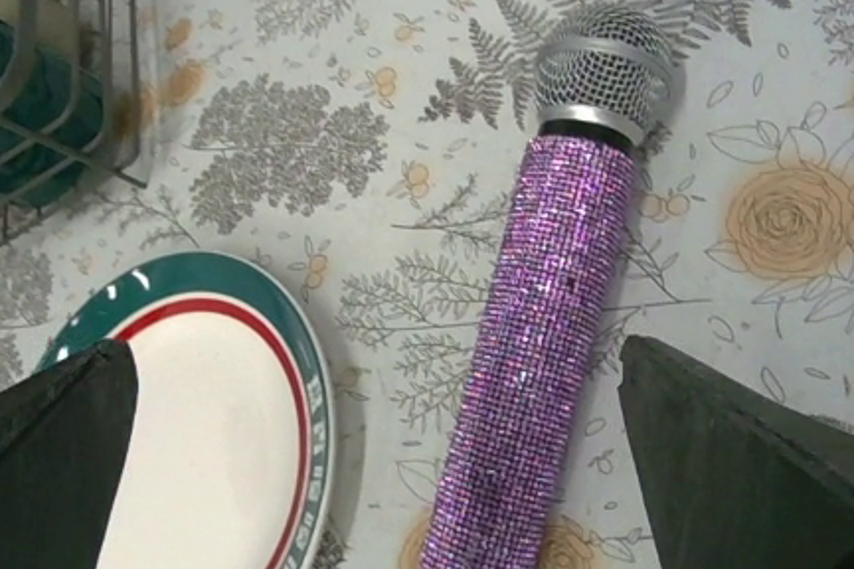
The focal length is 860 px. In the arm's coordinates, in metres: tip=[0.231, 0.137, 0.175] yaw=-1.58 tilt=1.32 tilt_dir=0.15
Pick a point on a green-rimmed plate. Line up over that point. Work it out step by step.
Green-rimmed plate: at (216, 516)
Where the gripper would land: (650, 484)
Offset right in the image ≈ -0.187 m
Offset up in the image ≈ -0.001 m
Image right, in the arm's axes = (cos(yaw), sin(yaw)) = (cos(-1.58), sin(-1.58)) = (-0.009, -1.000)
Image up, in the arm's axes = (-sin(yaw), cos(yaw)) = (1.000, -0.009)
Move = offset right × image right + offset up × image up = -0.187 × (-0.009, -1.000) + (-0.001) × (1.000, -0.009) = (0.001, 0.187) m
Target = tip + move = (0.231, 0.137) + (0.001, 0.187) = (0.232, 0.324) m
Distance to move = √(0.001² + 0.187²) = 0.187 m
Lined up before the move (within 0.02 m)? 0.187 ≥ 0.02, so no
